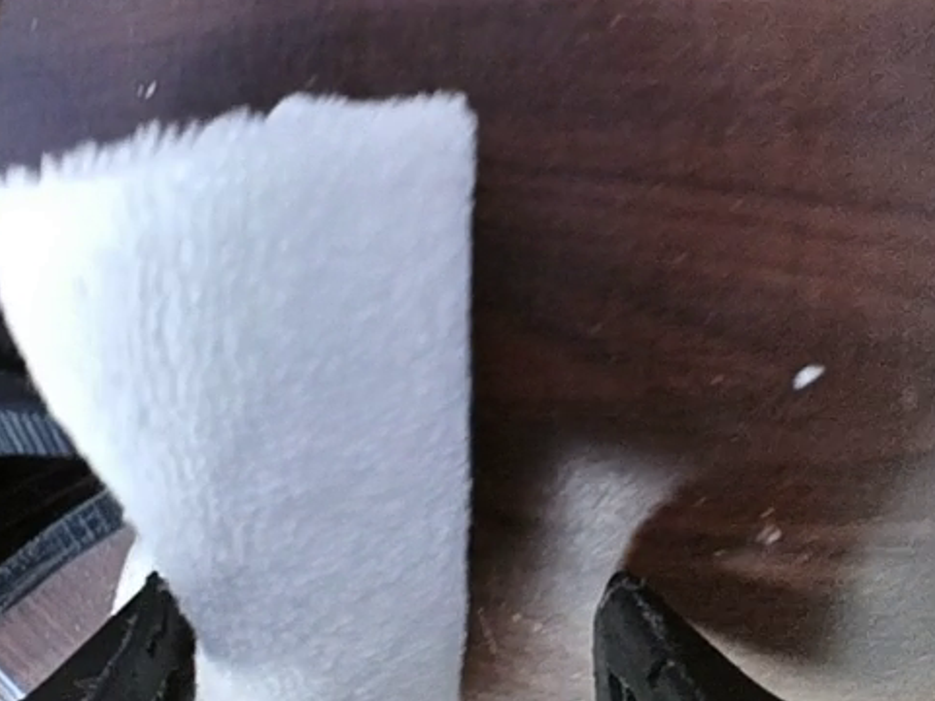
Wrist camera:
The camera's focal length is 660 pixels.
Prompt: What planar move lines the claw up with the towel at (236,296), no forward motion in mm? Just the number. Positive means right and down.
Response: -19, -52

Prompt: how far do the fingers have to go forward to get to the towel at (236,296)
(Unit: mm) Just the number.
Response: 6

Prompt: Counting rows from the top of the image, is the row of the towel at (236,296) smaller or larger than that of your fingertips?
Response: smaller

